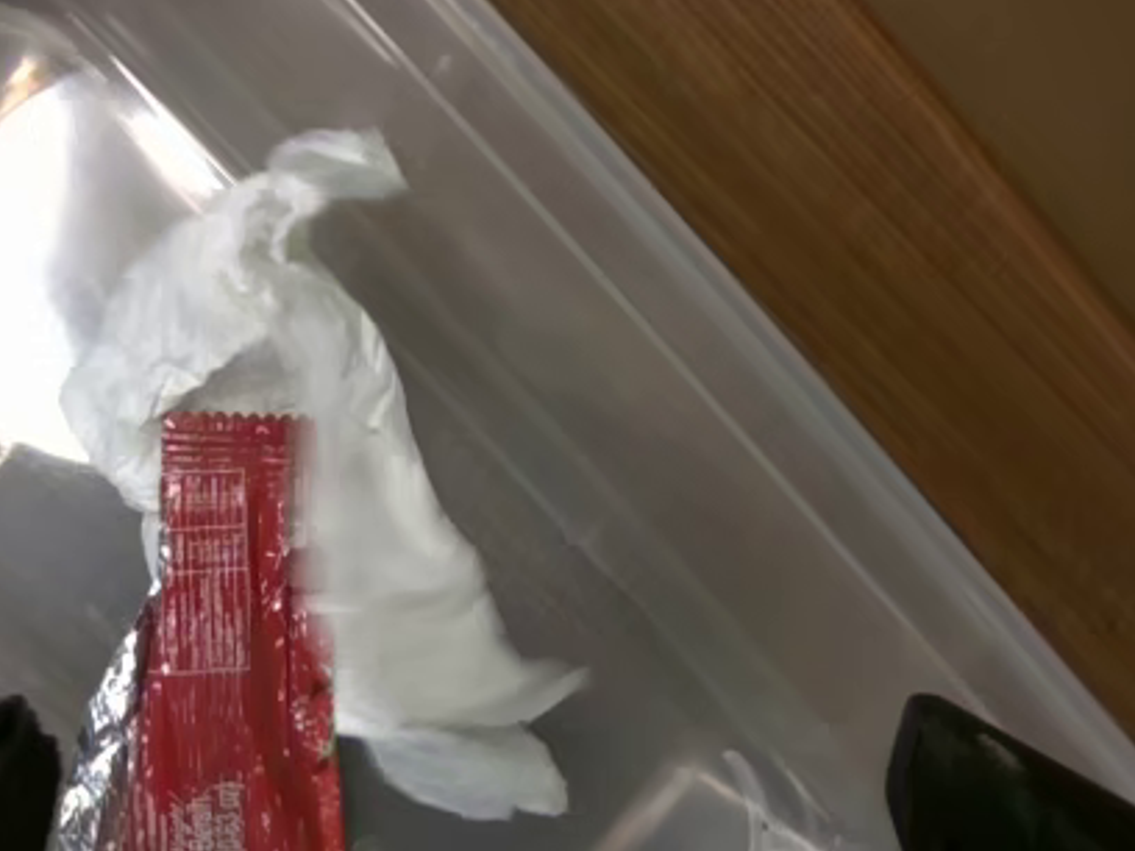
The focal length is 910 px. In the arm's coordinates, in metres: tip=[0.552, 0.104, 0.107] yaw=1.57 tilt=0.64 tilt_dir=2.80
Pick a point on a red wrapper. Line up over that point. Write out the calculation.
Red wrapper: pixel (246, 674)
Spot straight below the gripper: (367, 660)
Gap right in the image ≈ -0.023 m
Gap up in the image ≈ -0.002 m
Image right, in the arm's axes = (cos(yaw), sin(yaw)) = (cos(1.57), sin(1.57)) = (0.001, 1.000)
Image up, in the arm's axes = (-sin(yaw), cos(yaw)) = (-1.000, 0.001)
Move = gap right × image right + gap up × image up = -0.023 × (0.001, 1.000) + (-0.002) × (-1.000, 0.001) = (0.002, -0.023) m
New position = tip + move = (0.552, 0.104) + (0.002, -0.023) = (0.554, 0.081) m
Distance to move = √(0.002² + (-0.023)²) = 0.023 m
Lined up before the move (within 0.02 m)? 0.023 ≥ 0.02, so no
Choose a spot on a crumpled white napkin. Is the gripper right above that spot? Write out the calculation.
Crumpled white napkin: pixel (324, 451)
Spot straight below the gripper: (367, 660)
Gap right in the image ≈ -0.010 m
Gap up in the image ≈ 0.039 m
Image right, in the arm's axes = (cos(yaw), sin(yaw)) = (cos(1.57), sin(1.57)) = (0.001, 1.000)
Image up, in the arm's axes = (-sin(yaw), cos(yaw)) = (-1.000, 0.001)
Move = gap right × image right + gap up × image up = -0.010 × (0.001, 1.000) + 0.039 × (-1.000, 0.001) = (-0.039, -0.010) m
New position = tip + move = (0.552, 0.104) + (-0.039, -0.010) = (0.513, 0.094) m
Distance to move = √((-0.039)² + (-0.010)²) = 0.040 m
Lined up (within 0.02 m)? 0.040 ≥ 0.02, so no
